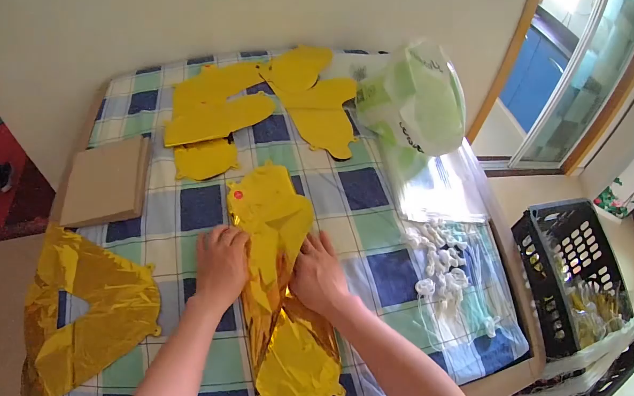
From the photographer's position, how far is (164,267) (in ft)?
1.535

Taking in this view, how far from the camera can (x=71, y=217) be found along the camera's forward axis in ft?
1.584

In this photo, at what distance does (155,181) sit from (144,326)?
279 mm

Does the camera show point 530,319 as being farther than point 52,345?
Yes

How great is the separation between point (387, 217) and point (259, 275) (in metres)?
0.245

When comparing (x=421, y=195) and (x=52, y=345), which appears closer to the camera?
(x=52, y=345)

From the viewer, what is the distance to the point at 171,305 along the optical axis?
43.7 cm

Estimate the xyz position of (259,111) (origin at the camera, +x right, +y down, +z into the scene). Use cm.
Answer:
(-12.0, -19.1, 69.5)

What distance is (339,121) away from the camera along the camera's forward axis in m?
0.701

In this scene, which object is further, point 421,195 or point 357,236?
point 421,195

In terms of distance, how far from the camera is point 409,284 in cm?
50.5

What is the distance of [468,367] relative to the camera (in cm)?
43.0

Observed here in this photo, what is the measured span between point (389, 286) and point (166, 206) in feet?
1.316

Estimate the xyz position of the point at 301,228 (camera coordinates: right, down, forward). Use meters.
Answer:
(-0.025, 0.049, 0.524)

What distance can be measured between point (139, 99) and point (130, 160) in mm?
245

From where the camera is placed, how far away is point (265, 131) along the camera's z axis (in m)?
0.662

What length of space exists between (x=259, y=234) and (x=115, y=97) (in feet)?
1.824

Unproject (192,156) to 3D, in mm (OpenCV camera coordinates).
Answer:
(-239, -86, 608)

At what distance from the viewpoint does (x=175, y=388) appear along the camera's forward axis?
0.285m

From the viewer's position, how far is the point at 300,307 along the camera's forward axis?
466mm

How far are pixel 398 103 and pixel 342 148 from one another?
0.480 feet
